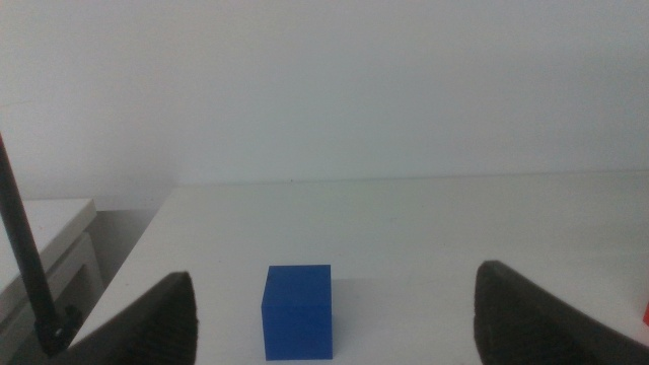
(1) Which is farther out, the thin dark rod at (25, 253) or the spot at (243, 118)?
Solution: spot at (243, 118)
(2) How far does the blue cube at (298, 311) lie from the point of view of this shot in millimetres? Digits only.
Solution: 320
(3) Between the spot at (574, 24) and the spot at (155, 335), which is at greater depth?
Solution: spot at (574, 24)
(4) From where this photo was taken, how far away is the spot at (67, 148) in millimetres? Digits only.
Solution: 619
